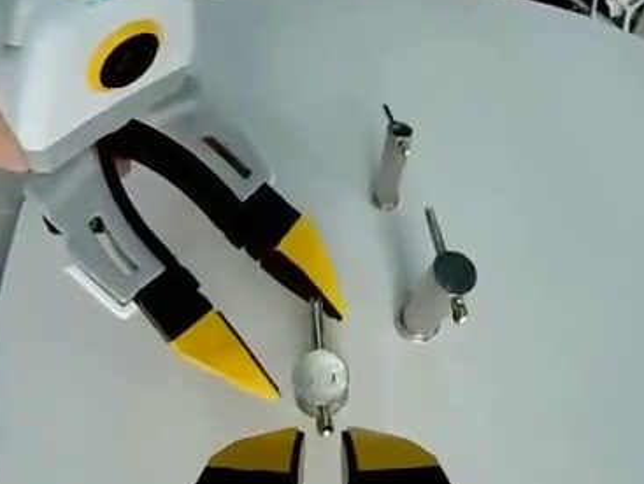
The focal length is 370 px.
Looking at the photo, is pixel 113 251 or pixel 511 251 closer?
pixel 113 251

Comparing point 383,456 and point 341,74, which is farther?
point 341,74

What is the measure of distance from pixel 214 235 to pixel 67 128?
13.1 centimetres

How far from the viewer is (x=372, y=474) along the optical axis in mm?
77

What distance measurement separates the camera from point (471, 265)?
14.0cm

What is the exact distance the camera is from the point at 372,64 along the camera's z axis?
12.20 inches

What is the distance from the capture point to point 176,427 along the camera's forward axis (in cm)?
16.5

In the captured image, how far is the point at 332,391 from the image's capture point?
118 mm

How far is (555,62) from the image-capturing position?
34.1 centimetres

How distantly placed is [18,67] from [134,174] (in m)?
0.187

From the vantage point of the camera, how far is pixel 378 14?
362 mm

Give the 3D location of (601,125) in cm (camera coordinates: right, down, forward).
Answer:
(28.6, -12.4, 29.0)

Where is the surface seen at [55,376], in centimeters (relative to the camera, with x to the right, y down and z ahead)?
(-16.2, 8.0, 17.4)

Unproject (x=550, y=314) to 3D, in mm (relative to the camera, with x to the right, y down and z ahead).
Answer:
(141, 42, 196)

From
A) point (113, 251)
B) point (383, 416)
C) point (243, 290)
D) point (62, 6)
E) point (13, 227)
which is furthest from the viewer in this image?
point (13, 227)

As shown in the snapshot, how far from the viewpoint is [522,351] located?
0.186m

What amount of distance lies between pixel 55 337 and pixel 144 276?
13.1cm

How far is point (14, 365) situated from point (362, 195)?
260 millimetres

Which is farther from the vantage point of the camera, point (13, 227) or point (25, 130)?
point (13, 227)

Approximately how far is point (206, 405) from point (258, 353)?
4.0 centimetres

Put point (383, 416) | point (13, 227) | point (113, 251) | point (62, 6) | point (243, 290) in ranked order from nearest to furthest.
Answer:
point (62, 6), point (113, 251), point (383, 416), point (243, 290), point (13, 227)

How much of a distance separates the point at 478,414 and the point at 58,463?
0.240 m

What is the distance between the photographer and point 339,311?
170mm
